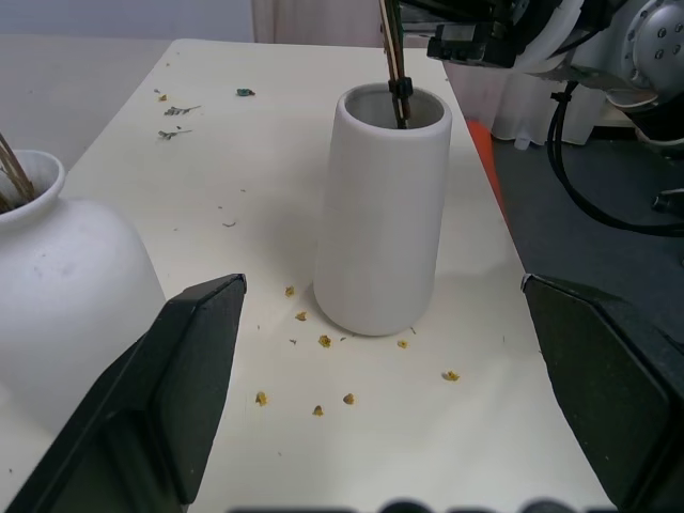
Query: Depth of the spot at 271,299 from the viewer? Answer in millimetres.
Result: 286 mm
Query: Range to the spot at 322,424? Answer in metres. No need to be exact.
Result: 0.23 m
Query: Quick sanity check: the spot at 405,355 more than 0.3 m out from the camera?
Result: no
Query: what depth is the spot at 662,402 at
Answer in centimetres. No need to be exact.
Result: 6 cm
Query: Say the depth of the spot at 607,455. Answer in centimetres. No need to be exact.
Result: 7 cm
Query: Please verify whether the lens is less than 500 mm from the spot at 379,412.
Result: yes
